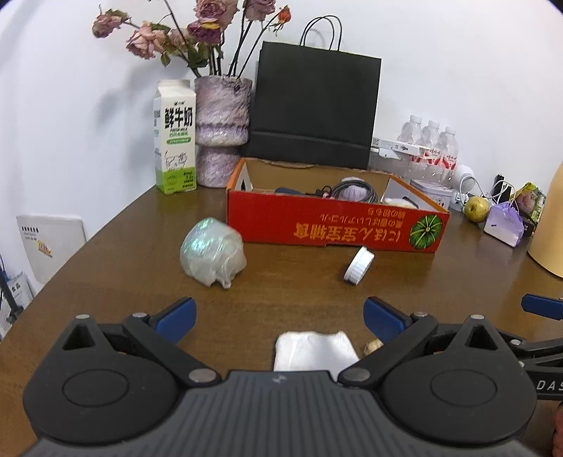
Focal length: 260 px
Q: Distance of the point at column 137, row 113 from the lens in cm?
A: 56.5cm from the camera.
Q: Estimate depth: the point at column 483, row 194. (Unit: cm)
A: 58.2cm.
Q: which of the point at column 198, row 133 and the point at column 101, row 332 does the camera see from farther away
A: It's the point at column 198, row 133.
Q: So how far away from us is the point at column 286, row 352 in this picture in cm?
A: 18.2cm or so.
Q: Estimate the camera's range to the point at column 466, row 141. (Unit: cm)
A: 61.2cm or so.
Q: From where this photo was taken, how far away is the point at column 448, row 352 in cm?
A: It's about 6.1cm away.
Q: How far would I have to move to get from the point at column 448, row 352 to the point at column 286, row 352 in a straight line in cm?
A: Around 13.9cm, point to point.
